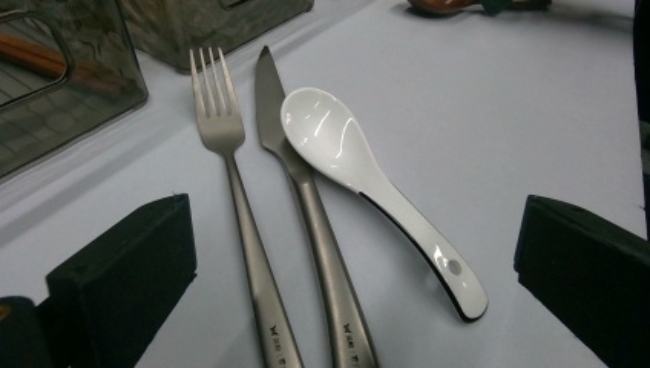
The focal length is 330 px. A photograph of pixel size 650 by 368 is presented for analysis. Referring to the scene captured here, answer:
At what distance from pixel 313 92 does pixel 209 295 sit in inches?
4.47

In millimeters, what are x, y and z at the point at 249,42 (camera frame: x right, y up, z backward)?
(-57, 106, -248)

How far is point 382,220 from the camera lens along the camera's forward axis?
0.160 m

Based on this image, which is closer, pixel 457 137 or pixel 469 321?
pixel 469 321

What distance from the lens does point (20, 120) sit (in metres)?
0.142

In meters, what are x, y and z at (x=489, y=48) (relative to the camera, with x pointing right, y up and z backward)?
(0.144, 0.119, -0.289)

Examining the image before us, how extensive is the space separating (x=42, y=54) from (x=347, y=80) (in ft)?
0.538

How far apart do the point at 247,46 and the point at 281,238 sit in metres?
0.163

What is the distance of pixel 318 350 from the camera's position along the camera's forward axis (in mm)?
120

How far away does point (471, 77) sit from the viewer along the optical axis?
25.4 cm

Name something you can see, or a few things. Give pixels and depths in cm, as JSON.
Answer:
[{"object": "metal fork", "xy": [218, 121], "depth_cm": 18.5}, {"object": "white ceramic spoon", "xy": [330, 138], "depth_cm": 17.0}, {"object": "metal knife", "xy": [269, 98], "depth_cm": 20.0}]

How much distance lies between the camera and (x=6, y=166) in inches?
5.81

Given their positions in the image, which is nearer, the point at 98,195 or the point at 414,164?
the point at 98,195

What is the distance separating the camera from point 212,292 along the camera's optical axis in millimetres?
129

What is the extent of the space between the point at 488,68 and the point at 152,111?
0.247 m

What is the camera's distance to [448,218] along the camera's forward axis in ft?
0.542

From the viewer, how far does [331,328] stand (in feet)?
0.398

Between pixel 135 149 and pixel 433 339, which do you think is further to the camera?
pixel 135 149
